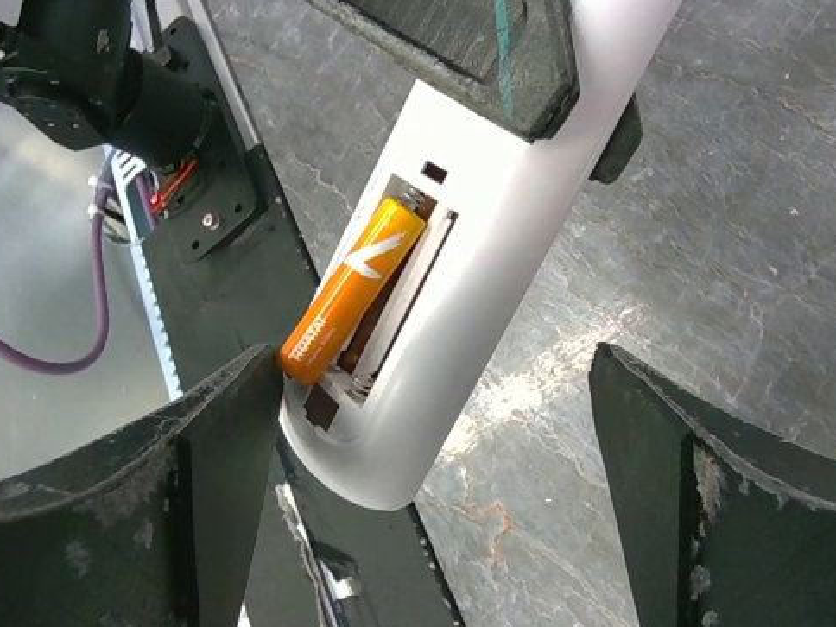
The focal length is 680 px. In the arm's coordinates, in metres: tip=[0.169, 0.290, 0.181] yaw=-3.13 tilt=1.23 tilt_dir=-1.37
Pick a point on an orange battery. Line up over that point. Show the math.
Orange battery: at (391, 232)
Spot straight below the gripper: (434, 358)
Error right in the picture ~ 0.001 m
Error up in the picture ~ 0.023 m
Picture right, in the arm's axes = (cos(yaw), sin(yaw)) = (cos(-3.13), sin(-3.13)) = (-1.000, -0.012)
Picture up, in the arm's axes = (-sin(yaw), cos(yaw)) = (0.012, -1.000)
Move = error right * picture right + error up * picture up = 0.001 * (-1.000, -0.012) + 0.023 * (0.012, -1.000) = (-0.001, -0.023) m
New position = tip + move = (0.169, 0.290) + (-0.001, -0.023) = (0.168, 0.267) m
Distance to move = sqrt((-0.001)**2 + (-0.023)**2) = 0.023 m
Lined up already (within 0.02 m)? 0.023 >= 0.02, so no
